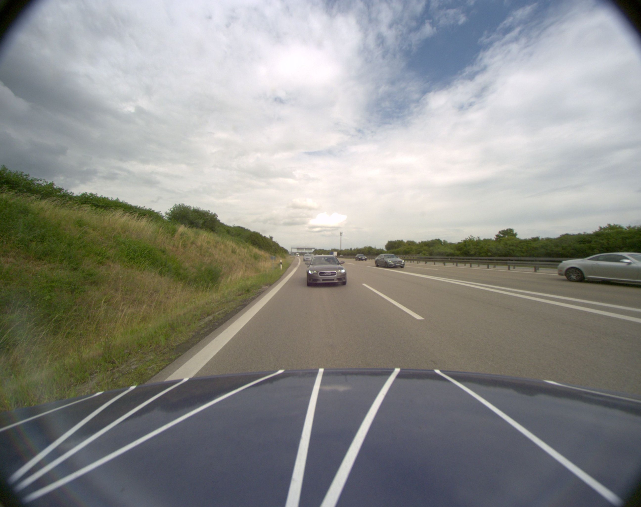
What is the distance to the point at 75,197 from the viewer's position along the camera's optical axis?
18.8 meters

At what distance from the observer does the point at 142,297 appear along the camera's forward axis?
8239mm

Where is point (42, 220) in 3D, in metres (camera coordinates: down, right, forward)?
(-1.39, -10.96, 8.85)

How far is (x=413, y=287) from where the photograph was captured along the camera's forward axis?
1054 centimetres

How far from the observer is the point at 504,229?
65.7 metres

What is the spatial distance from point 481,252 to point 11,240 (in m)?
56.2

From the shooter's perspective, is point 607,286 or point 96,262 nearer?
point 96,262

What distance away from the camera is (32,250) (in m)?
6.72

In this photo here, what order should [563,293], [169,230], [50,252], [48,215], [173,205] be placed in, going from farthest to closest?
[173,205]
[169,230]
[48,215]
[563,293]
[50,252]

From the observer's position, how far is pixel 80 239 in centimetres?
909

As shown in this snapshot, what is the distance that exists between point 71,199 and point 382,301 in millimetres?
25222

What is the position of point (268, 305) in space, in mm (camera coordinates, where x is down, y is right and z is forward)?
(1617, -1734, 7379)

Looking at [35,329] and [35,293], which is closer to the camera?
[35,329]

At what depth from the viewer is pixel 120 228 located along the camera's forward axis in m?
13.1

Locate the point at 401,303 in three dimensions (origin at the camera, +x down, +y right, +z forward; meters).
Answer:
(1.52, 2.55, 7.22)

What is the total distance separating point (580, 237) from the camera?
29.2 m

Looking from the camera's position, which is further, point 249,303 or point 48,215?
point 48,215

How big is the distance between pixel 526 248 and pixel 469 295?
38577 millimetres

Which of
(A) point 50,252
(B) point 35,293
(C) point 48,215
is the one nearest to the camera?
(B) point 35,293

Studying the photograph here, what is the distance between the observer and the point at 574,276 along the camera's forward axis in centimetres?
1040

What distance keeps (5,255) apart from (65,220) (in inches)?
180

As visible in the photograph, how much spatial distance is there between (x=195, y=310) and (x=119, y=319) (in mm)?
2027

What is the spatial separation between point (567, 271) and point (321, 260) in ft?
38.6
